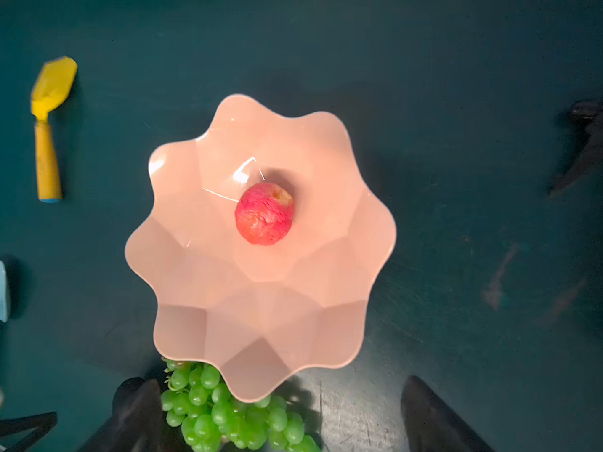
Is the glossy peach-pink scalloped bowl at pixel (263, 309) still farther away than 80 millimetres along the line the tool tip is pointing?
Yes
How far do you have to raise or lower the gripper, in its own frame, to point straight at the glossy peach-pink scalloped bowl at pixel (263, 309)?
107 millimetres down
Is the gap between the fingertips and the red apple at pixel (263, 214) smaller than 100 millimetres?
No
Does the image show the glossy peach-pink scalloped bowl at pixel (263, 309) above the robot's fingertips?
Yes
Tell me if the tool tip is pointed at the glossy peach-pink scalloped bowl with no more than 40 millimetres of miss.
No
